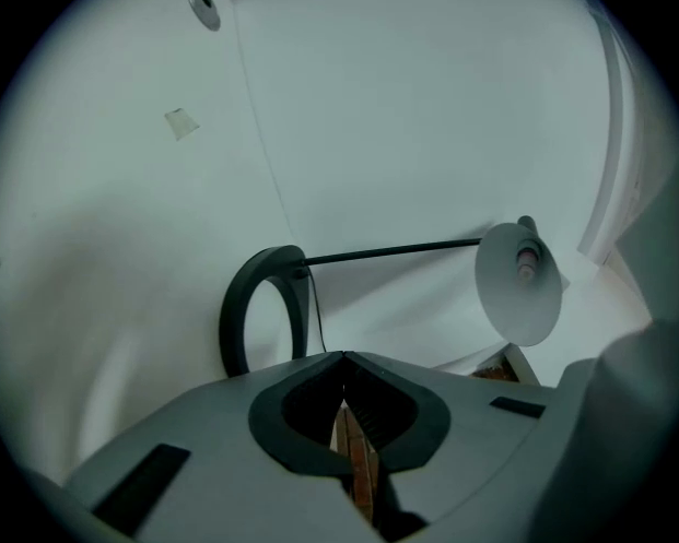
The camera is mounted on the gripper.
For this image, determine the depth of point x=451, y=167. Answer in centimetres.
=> 22.0 centimetres
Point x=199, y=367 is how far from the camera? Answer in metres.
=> 0.081 metres
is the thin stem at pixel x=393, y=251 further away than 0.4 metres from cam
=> No
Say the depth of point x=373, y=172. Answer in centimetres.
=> 22.6 centimetres
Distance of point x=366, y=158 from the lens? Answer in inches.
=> 8.4 inches
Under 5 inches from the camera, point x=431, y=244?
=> No
